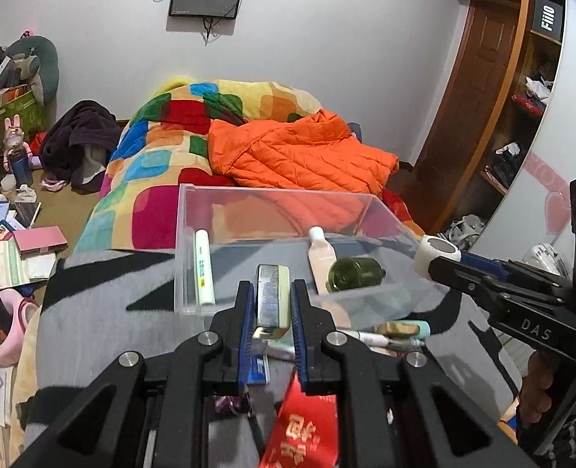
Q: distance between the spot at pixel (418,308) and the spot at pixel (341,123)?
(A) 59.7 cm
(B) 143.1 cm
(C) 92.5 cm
(A)
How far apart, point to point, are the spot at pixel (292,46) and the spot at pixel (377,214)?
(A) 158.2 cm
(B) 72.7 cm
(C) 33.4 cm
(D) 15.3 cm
(A)
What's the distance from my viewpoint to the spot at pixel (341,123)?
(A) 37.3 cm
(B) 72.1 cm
(B)
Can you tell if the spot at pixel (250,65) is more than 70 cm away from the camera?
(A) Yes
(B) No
(A)
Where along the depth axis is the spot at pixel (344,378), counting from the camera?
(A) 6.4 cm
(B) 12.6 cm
(A)
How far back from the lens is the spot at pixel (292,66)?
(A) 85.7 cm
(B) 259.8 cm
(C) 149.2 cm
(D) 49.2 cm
(C)
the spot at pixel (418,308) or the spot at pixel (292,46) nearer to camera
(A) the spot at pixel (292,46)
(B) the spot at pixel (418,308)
(B)
